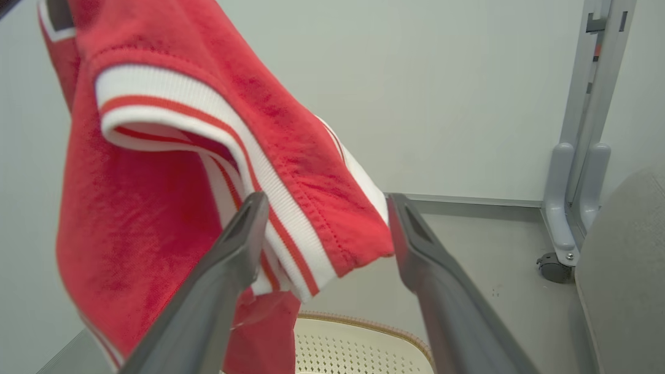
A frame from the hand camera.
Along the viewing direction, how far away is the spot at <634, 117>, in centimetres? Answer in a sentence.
The spot at <634, 117> appears at a camera distance of 60.3 centimetres.

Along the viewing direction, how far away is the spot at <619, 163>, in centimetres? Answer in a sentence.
The spot at <619, 163> appears at a camera distance of 65.5 centimetres.

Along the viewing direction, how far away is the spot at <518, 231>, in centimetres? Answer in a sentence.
The spot at <518, 231> appears at a camera distance of 78.9 centimetres.

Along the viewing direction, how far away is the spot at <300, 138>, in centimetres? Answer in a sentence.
The spot at <300, 138> appears at a camera distance of 12.5 centimetres.

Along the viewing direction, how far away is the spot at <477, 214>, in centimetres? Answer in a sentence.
The spot at <477, 214> appears at a camera distance of 87.2 centimetres.

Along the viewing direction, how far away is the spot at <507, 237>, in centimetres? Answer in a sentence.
The spot at <507, 237> appears at a camera distance of 77.6 centimetres.

